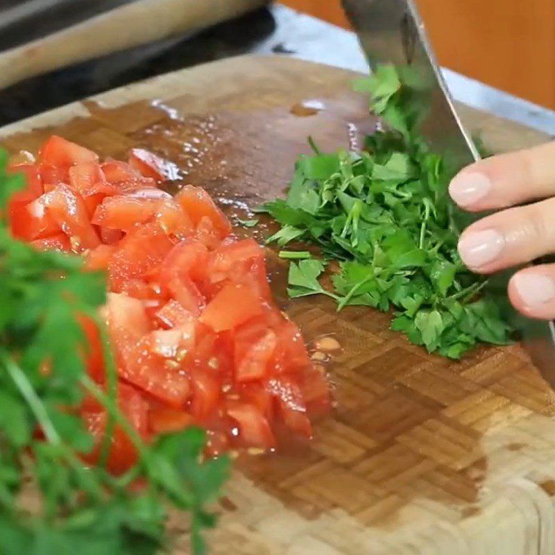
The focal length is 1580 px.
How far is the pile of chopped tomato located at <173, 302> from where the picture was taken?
It's 45.9 centimetres away.
